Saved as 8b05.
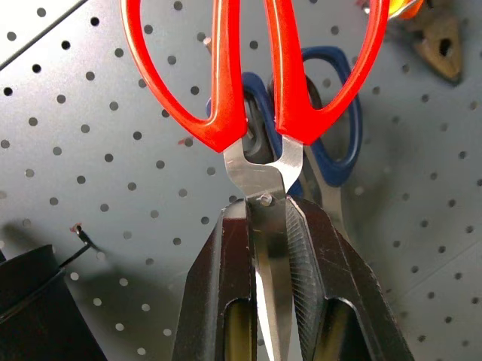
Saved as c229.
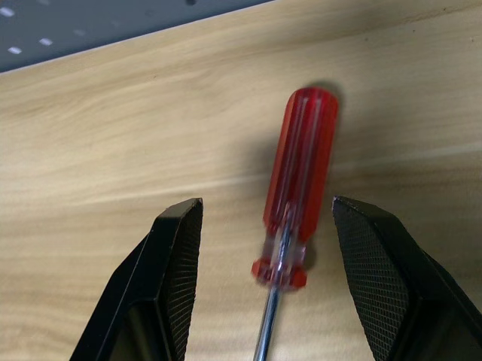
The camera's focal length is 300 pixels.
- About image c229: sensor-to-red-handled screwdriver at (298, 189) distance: 12.6 cm
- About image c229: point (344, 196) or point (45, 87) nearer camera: point (344, 196)
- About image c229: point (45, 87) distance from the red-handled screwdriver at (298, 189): 19.0 cm
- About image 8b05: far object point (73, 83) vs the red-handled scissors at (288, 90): point (73, 83)
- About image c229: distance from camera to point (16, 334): 17.1 cm
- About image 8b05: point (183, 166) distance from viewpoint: 22.2 cm
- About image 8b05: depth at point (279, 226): 9.7 cm
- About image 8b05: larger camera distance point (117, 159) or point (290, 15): point (117, 159)
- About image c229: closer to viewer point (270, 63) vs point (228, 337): point (228, 337)
